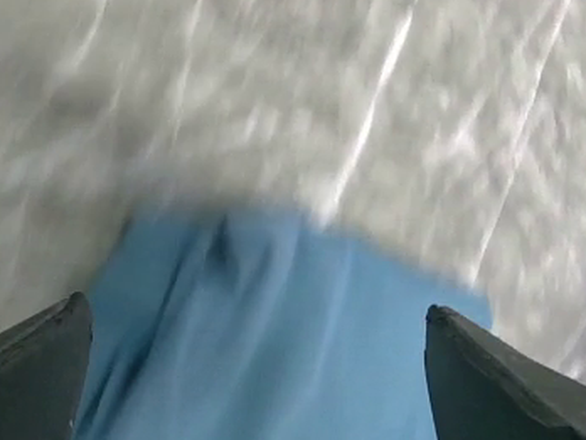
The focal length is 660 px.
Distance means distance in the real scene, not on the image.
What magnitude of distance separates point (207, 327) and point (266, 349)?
0.035 meters

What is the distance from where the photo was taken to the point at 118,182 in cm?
22.7

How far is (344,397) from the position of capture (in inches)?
12.60

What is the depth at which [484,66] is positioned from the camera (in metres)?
0.315

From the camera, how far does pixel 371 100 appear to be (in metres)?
0.281

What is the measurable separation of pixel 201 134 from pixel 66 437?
13.3 cm

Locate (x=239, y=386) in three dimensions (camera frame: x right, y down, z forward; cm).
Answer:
(-2.3, 7.2, 28.1)

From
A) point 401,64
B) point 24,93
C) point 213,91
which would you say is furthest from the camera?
point 401,64

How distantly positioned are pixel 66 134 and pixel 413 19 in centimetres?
15.4

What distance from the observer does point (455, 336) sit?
12.6 centimetres

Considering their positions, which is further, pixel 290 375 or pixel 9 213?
pixel 290 375

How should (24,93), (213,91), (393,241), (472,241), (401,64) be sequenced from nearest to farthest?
1. (24,93)
2. (213,91)
3. (401,64)
4. (393,241)
5. (472,241)

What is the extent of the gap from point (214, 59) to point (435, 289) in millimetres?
169

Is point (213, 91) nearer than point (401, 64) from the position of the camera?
Yes

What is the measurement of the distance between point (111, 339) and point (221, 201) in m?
0.065

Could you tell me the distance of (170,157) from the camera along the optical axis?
236 mm

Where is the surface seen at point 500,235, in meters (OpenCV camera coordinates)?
(0.113, 0.008, 0.358)

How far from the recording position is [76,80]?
210 mm

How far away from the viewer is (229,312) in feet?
0.872

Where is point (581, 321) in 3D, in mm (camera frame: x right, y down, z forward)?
(190, 67, 434)

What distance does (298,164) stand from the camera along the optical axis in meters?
0.268

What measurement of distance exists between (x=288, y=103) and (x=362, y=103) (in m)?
0.038

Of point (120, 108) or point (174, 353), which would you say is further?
point (174, 353)
